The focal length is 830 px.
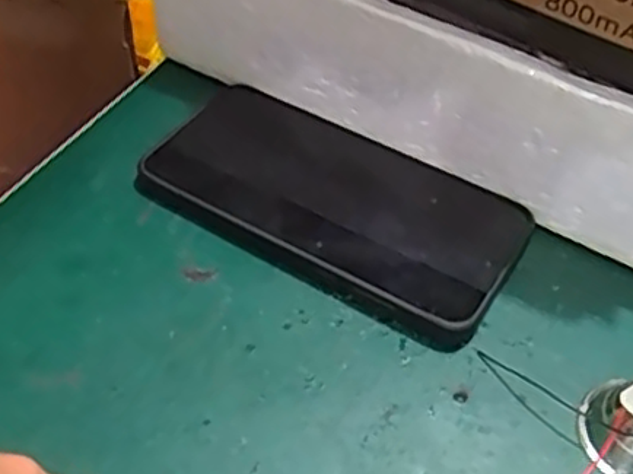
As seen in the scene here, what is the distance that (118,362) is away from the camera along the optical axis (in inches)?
12.36

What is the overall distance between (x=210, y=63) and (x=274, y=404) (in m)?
0.186

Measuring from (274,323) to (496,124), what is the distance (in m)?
0.124

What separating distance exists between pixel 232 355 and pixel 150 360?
0.031 m

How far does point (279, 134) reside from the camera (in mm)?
402

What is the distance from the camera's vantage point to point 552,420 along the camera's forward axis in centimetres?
30.8

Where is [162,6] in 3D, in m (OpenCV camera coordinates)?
(-0.076, -0.114, 0.408)

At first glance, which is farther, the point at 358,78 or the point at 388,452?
the point at 358,78

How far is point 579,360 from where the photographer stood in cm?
32.7

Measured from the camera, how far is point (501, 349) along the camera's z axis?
329mm

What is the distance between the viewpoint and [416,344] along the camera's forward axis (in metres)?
0.329

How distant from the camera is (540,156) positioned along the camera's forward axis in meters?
0.342

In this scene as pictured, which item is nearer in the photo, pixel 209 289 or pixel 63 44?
pixel 209 289

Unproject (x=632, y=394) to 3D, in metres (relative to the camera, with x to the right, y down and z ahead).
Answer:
(0.111, 0.055, 0.289)

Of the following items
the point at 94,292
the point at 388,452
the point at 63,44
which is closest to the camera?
the point at 388,452

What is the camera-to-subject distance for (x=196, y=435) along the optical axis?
299 millimetres

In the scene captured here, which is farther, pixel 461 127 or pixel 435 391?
pixel 461 127

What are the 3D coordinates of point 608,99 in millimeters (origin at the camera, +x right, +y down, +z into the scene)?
(112, -52, 312)

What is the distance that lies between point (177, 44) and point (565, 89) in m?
0.200

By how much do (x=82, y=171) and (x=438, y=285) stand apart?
167mm

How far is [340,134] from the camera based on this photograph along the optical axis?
39.7 centimetres

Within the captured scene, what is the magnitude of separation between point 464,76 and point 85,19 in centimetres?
27.6

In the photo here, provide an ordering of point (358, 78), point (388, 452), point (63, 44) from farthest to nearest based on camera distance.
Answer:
point (63, 44) > point (358, 78) > point (388, 452)
